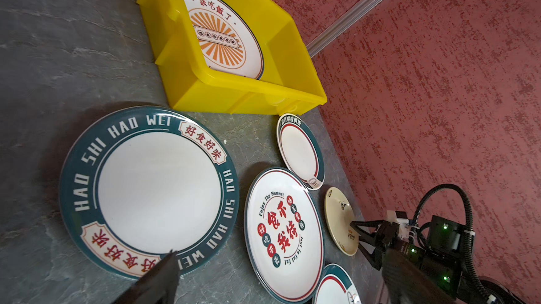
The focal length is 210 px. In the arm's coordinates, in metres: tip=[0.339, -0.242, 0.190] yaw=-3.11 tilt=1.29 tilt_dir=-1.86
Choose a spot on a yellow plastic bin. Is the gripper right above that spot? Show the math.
Yellow plastic bin: at (232, 95)
Going straight down, the gripper lands at: (134, 293)
Gap right in the image ≈ 0.018 m
Gap up in the image ≈ 0.227 m
Image right, in the arm's axes = (cos(yaw), sin(yaw)) = (cos(-3.11), sin(-3.11)) = (-1.000, -0.032)
Image up, in the arm's axes = (-sin(yaw), cos(yaw)) = (0.032, -1.000)
Move = gap right × image right + gap up × image up = 0.018 × (-1.000, -0.032) + 0.227 × (0.032, -1.000) = (-0.011, -0.228) m
Target = tip + move = (0.339, -0.242) + (-0.011, -0.228) = (0.328, -0.470) m
Length of the move = √((-0.011)² + (-0.228)²) = 0.228 m
Lined up (within 0.02 m)? 0.228 ≥ 0.02, so no
